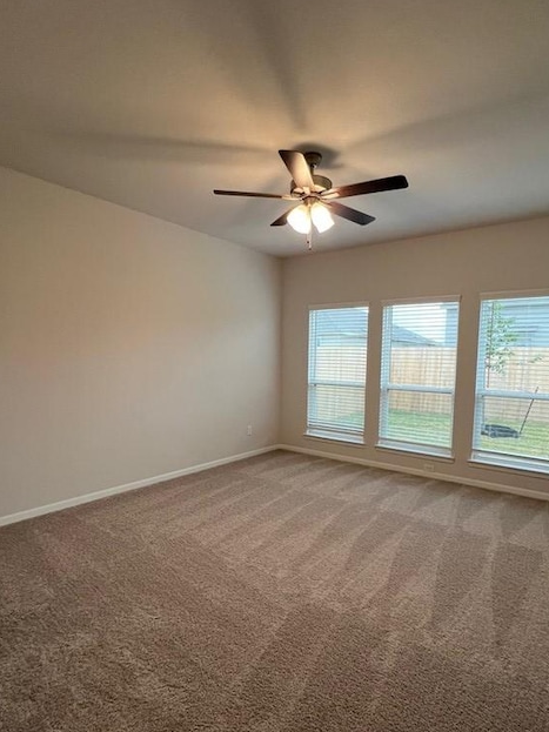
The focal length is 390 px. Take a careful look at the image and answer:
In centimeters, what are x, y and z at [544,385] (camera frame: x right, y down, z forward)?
(270, 21, 374)

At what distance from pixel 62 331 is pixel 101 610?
2.37 metres

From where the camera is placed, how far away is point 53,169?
3262 mm

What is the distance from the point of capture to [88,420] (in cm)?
374

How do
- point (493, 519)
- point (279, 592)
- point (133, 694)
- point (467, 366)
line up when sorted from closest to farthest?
point (133, 694)
point (279, 592)
point (493, 519)
point (467, 366)

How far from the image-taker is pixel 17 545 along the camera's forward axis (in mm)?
2829

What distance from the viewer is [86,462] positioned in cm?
371

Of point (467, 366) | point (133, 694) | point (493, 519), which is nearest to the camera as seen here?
point (133, 694)

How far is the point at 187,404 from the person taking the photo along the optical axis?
4590 mm

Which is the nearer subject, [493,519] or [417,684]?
[417,684]

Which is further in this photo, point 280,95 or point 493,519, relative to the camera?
point 493,519

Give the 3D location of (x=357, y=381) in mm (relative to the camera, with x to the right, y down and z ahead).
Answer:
(1120, 228, 5091)

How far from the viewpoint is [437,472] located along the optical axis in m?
4.36

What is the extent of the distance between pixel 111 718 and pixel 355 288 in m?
4.63

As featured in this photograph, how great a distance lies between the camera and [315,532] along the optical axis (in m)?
2.99

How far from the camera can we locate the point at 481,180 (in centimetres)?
311

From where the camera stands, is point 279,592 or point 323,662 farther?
point 279,592

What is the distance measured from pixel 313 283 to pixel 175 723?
4844mm

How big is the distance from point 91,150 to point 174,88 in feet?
3.42

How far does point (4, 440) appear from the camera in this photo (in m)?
3.21

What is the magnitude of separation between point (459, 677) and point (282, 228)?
4.00 metres

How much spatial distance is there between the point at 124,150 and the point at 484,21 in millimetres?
2257

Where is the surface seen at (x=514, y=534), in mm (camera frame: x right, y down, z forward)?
(1944, 1367, 2945)
